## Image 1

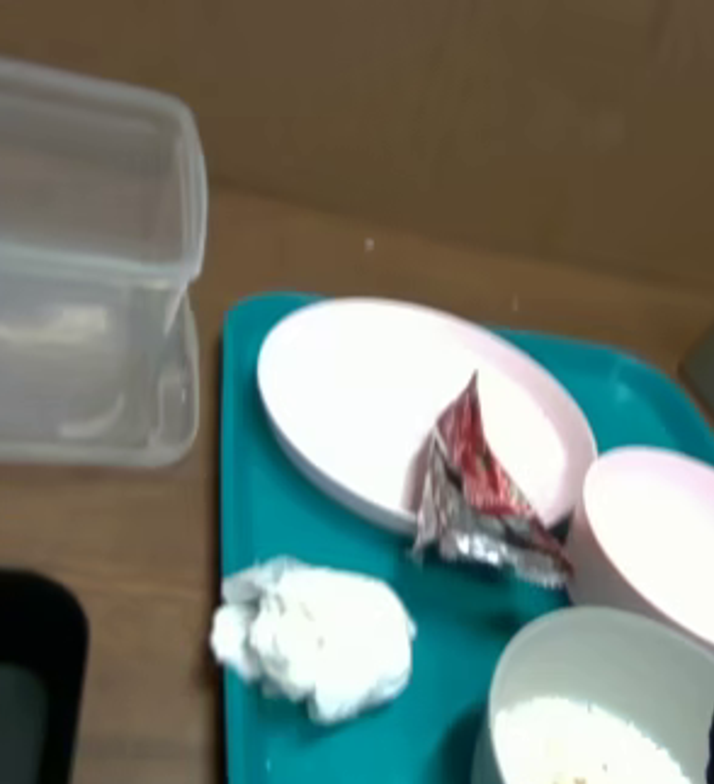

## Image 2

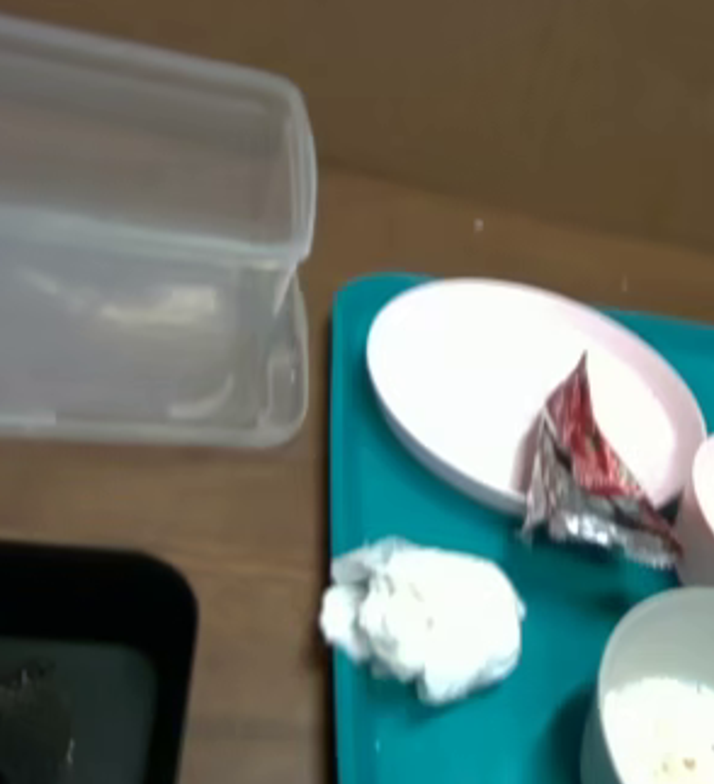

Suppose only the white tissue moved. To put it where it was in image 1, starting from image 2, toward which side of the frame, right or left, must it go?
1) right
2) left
2) left
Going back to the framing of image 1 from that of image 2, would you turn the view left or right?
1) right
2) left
1) right
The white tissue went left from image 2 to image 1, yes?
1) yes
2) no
1) yes
